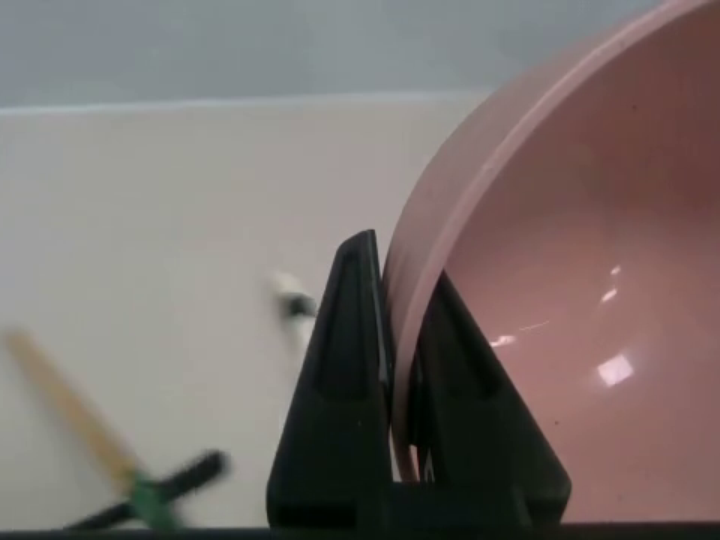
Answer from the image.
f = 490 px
In camera coordinates, the spot at (110, 368) has a depth of 34.5 cm.
In camera coordinates, the chopsticks @ (75, 408) has a depth of 31.1 cm.
Of the spot at (275, 53) and the spot at (662, 186), the camera is closer to the spot at (662, 186).
The distance from the chopsticks @ (75, 408) to the spot at (275, 53) is 48.8 cm.
